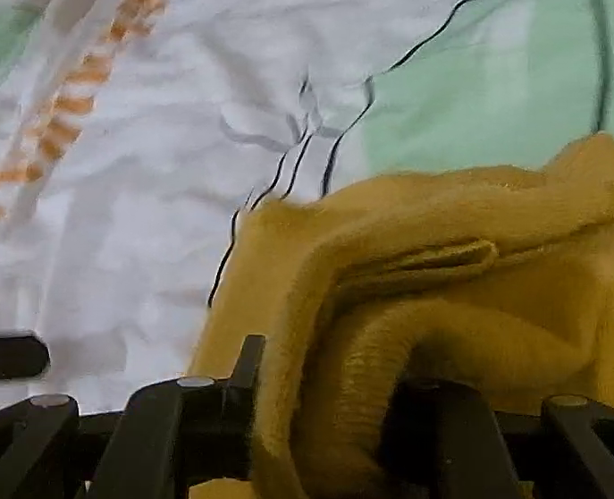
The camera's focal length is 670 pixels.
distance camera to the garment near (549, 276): 11 centimeters
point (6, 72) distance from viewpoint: 59 centimeters
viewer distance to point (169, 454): 8 centimeters
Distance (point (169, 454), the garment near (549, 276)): 7 centimeters
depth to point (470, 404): 9 centimeters
